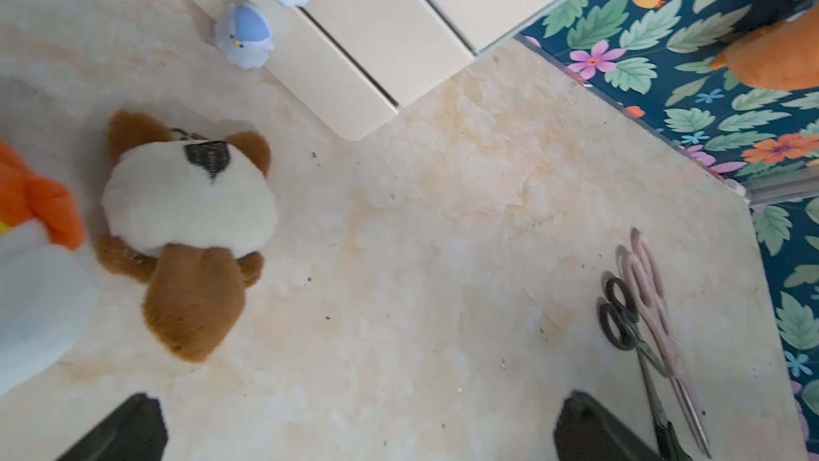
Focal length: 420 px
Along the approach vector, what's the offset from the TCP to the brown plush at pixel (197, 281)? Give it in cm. 7.2 cm
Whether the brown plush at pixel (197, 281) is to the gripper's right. No
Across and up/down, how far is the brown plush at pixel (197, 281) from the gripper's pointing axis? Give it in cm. 6.9 cm to the left and 2.4 cm down
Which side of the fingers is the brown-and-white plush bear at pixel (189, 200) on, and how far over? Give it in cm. 7.5 cm to the left
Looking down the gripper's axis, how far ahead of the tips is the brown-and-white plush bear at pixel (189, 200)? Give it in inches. 3.5 in
